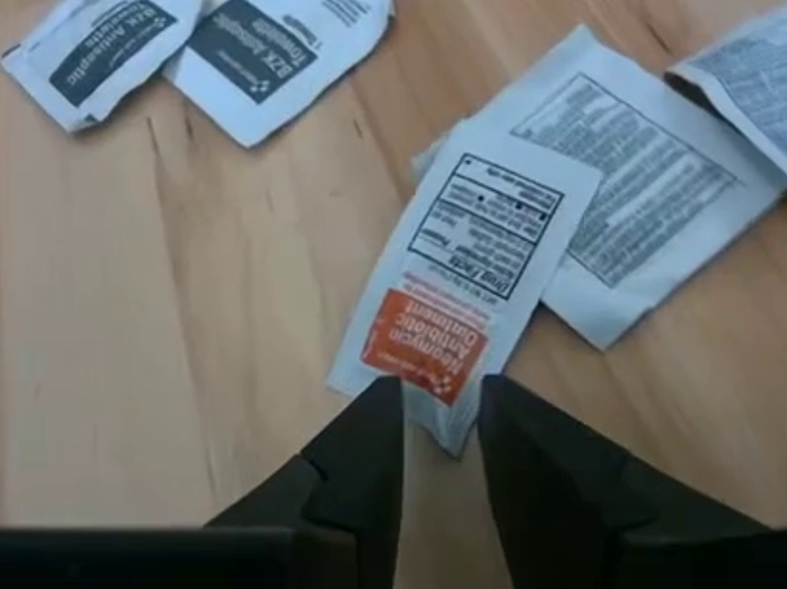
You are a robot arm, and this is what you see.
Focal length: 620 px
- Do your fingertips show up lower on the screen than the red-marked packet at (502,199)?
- Yes.
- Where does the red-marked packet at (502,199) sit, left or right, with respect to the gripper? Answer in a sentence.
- To line up with the red-marked packet at (502,199), the gripper must shift right.
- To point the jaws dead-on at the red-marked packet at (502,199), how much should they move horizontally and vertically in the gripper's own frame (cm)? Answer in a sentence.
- To center the red-marked packet at (502,199) on the tool axis, the gripper moves 1.3 cm right and 3.1 cm up.
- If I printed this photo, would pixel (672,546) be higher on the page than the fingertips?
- No.
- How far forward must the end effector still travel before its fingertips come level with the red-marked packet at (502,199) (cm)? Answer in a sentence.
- The approach depth from the fingertips to the red-marked packet at (502,199) is about 3.0 cm.
